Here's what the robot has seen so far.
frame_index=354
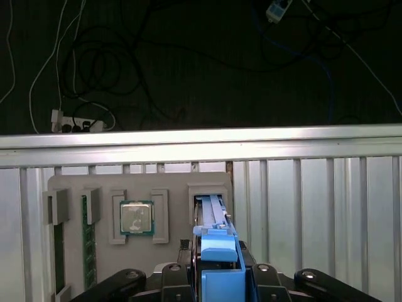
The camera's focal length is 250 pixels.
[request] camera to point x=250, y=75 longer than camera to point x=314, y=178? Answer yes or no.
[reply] Yes
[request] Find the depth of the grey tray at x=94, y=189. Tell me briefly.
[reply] 27.6 cm.
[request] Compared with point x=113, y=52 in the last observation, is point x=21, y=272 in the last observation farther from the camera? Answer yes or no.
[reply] No
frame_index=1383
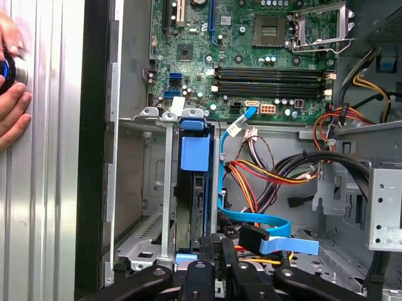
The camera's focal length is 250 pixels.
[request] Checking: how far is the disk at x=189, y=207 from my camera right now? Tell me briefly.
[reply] The camera is 19.8 cm from the disk at x=189, y=207.
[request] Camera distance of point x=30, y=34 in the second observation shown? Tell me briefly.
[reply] Looks like 36.4 cm.
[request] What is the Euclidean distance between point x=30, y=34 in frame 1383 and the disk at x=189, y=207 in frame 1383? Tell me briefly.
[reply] 36.9 cm or so.
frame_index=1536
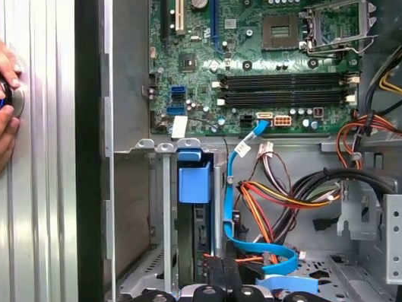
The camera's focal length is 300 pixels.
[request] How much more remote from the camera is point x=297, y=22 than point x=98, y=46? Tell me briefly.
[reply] Around 12.7 cm deeper.
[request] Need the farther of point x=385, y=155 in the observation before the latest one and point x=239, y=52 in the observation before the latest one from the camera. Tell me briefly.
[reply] The more distant is point x=239, y=52 in the observation before the latest one.
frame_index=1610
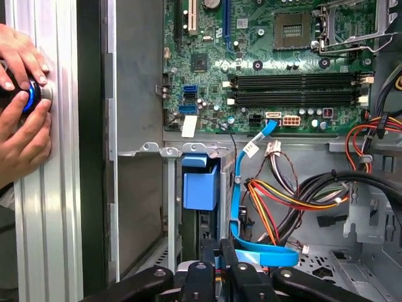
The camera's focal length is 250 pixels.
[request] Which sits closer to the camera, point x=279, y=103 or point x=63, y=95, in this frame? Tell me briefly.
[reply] Pretty sure it's point x=279, y=103.
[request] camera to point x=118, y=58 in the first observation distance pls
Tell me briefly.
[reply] 112.3 cm from the camera.
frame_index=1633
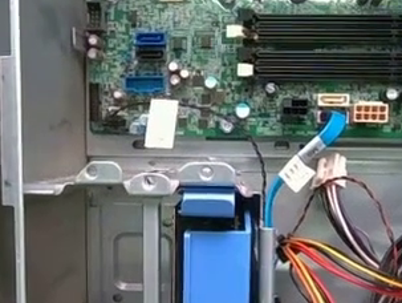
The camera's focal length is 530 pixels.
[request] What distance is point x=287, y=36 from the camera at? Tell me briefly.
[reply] 29.6 cm.
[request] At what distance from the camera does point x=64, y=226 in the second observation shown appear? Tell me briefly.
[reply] Looks like 36.7 cm.
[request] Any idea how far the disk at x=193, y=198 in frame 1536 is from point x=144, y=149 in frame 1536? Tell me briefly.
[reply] It's about 5.4 cm.
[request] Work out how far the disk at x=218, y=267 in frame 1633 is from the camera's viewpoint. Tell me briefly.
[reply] The camera is 16.4 cm from the disk at x=218, y=267 in frame 1633.
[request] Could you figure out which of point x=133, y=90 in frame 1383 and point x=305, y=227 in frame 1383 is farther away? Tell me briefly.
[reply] I think point x=305, y=227 in frame 1383.
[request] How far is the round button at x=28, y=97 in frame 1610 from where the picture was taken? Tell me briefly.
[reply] I'd estimate 35.2 cm.
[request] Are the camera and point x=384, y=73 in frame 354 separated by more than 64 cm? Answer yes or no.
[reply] Yes
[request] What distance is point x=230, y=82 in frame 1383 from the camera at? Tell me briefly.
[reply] That's 32.3 cm.
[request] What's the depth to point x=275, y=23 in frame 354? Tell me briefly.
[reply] Around 113.0 cm.
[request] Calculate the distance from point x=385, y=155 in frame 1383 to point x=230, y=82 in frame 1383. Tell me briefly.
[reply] Roughly 19.0 cm.
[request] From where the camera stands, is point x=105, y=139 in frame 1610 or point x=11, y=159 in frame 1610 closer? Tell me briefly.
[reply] Point x=105, y=139 in frame 1610 is in front.
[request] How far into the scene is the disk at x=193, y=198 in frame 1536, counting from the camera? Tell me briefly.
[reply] Its depth is about 22.3 cm.
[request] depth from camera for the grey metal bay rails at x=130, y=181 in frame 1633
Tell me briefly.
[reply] I'd say 16.5 cm.
